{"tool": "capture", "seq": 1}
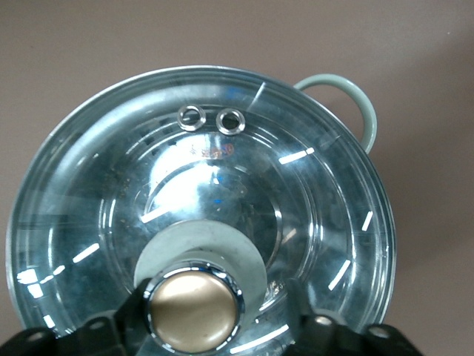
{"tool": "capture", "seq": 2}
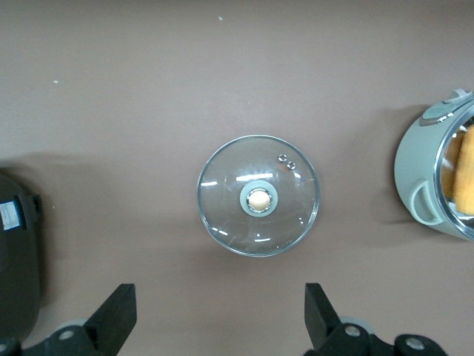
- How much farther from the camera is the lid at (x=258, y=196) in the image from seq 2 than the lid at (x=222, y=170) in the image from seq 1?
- 30.7 cm
